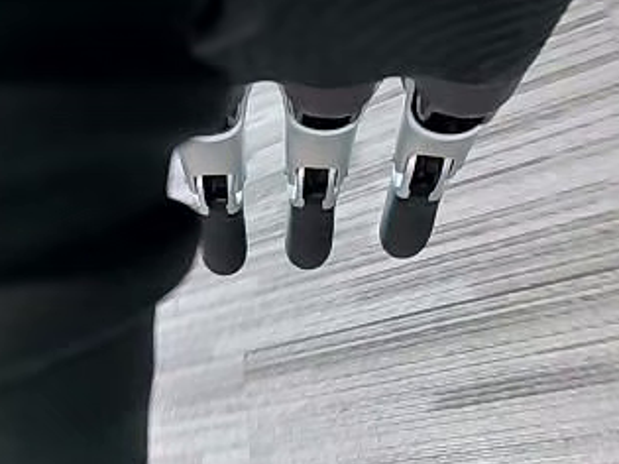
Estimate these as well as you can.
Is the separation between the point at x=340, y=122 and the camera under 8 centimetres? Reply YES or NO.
NO
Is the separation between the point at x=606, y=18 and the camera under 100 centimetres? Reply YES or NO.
YES
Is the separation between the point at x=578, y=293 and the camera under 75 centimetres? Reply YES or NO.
YES
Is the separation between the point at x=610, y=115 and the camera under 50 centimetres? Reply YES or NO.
NO
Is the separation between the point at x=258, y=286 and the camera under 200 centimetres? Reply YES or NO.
YES
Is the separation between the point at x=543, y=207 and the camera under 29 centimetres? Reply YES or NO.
NO
